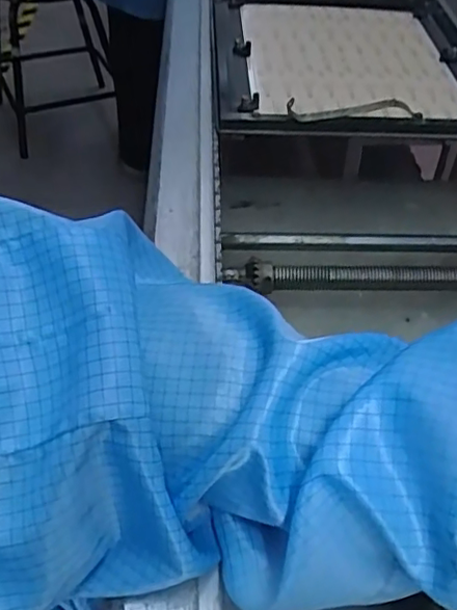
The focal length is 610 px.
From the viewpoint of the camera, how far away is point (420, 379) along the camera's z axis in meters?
0.21

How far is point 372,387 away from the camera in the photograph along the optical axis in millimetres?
215

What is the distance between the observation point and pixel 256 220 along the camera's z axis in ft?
2.07

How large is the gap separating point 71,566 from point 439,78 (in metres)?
0.57

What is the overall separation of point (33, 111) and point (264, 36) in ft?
4.85

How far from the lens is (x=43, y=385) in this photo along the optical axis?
0.744ft

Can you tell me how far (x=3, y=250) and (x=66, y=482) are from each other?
92 mm

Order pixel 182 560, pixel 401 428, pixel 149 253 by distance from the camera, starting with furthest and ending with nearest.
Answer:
1. pixel 149 253
2. pixel 182 560
3. pixel 401 428

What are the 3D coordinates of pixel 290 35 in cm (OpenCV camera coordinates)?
(6.7, -28.8, 66.0)

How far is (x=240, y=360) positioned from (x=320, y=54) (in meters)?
0.47

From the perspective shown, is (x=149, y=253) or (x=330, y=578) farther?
(x=149, y=253)

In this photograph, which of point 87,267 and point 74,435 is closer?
point 74,435

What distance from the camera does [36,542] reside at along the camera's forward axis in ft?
0.70

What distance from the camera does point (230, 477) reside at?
9.26 inches

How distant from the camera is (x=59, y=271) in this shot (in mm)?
234

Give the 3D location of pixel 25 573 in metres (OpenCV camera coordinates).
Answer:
(-0.072, 0.095, 0.217)

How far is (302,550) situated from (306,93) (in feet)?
1.47

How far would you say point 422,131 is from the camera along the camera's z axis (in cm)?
53.7

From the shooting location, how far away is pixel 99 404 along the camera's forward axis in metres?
0.21

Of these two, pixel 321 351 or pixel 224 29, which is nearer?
pixel 321 351

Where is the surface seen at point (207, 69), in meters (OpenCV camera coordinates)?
(-0.019, -0.221, 0.583)

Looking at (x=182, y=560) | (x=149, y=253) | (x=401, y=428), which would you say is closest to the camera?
(x=401, y=428)

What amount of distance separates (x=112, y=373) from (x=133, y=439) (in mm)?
24
